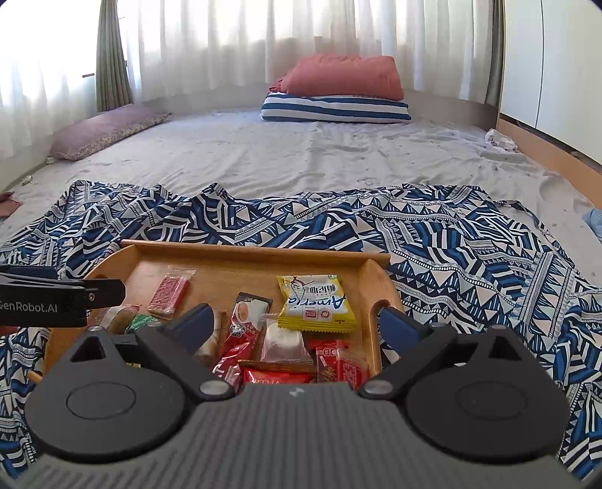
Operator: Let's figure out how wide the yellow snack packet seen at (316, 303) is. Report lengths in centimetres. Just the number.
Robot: 6.5
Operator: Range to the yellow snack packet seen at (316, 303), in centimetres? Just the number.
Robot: 26.8
